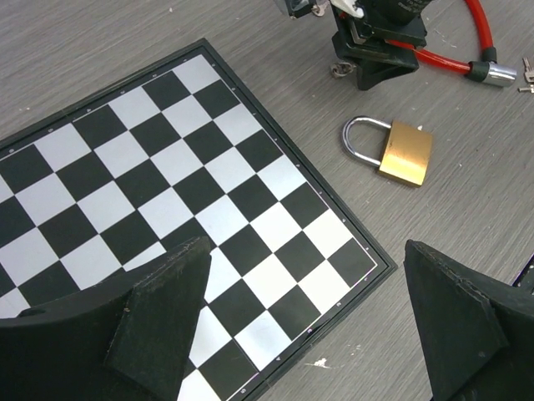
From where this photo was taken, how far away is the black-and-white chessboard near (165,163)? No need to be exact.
The depth is 339 millimetres.
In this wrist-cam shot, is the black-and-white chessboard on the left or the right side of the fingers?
Looks like left.
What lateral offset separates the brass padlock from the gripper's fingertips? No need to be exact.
Roughly 104 millimetres right for the brass padlock.
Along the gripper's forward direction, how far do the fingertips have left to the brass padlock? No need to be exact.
Roughly 201 millimetres.
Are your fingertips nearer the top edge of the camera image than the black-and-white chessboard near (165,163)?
No.
